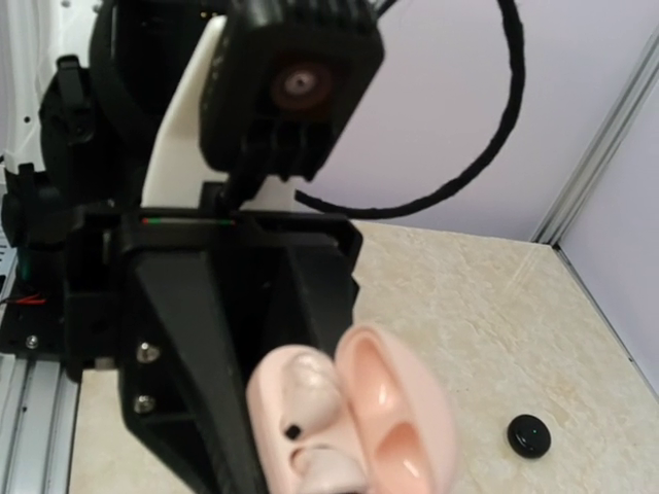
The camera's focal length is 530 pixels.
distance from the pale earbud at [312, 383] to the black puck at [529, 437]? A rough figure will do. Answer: 19 in
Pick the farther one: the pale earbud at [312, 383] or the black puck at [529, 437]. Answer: The black puck
